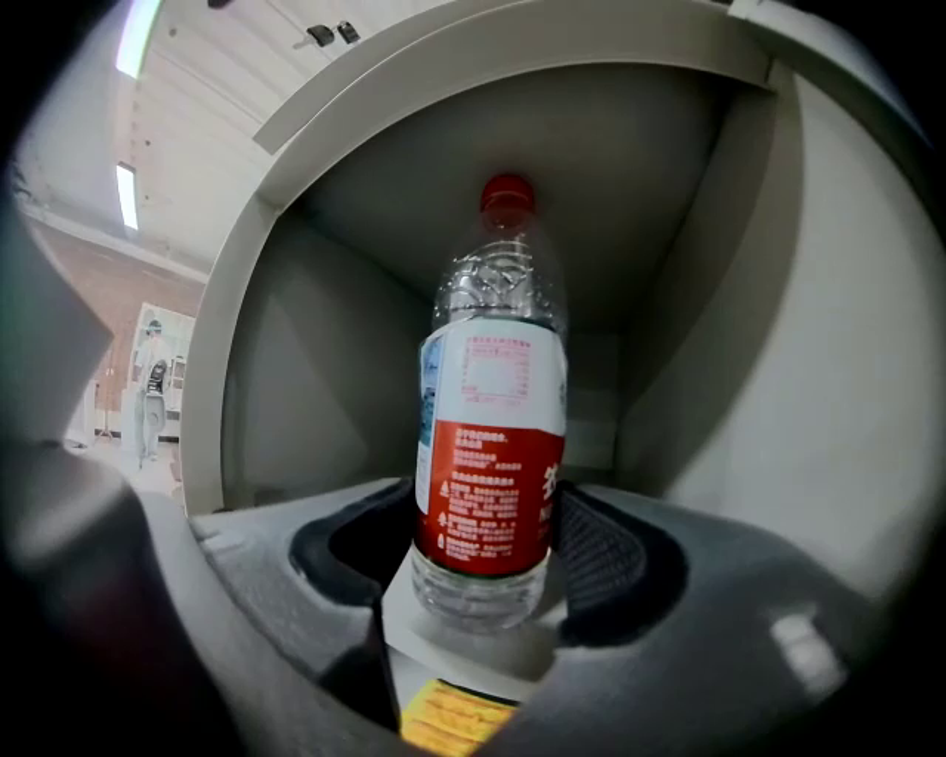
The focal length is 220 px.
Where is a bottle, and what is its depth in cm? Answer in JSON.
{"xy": [494, 367], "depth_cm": 7.4}
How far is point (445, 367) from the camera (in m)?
0.08
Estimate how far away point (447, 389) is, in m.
0.08
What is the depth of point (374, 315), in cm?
22.8
